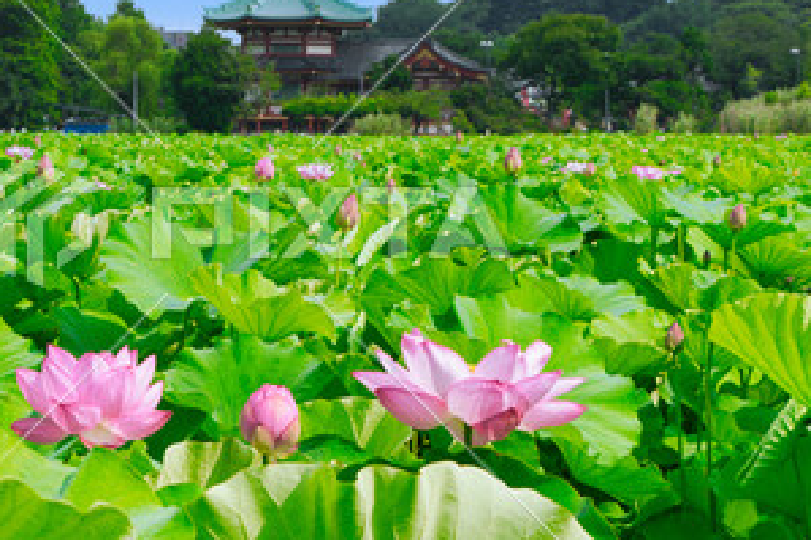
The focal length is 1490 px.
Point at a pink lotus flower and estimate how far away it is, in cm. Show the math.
Pixel: (473, 389)
Opposite edges: (353, 375), (584, 408)
Apparent size = √((584 - 353)² + (408 - 375)²) = 233 px
Real size ≈ 23.1 cm
Depth = focal length · real size / apparent size = 1490 · 23.1 / 233 = 147.7 cm
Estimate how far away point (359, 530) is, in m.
1.440
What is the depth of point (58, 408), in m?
1.477
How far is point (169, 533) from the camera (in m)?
1.445
